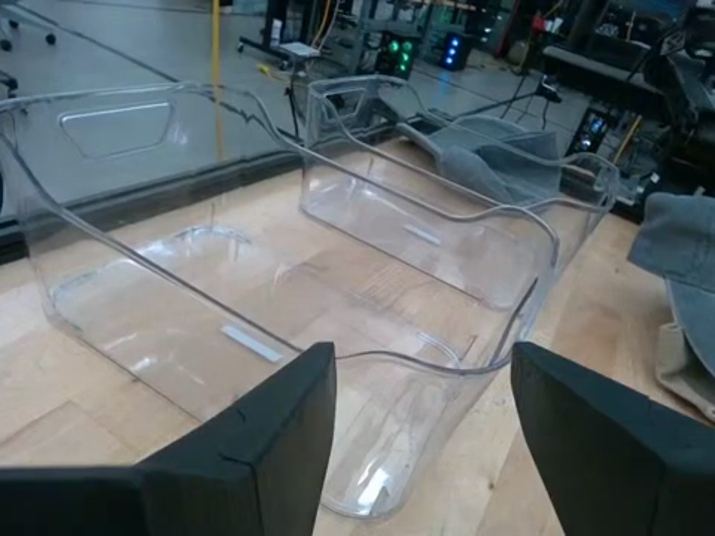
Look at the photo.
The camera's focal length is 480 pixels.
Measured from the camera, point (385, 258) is 41.0 centimeters away.
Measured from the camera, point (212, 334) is 28.9 centimeters away.
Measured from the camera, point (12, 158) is 21.8 centimeters away.
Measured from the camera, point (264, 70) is 353.5 centimeters away.
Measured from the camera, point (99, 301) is 29.0 centimeters away.
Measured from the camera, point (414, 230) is 46.5 centimeters away.
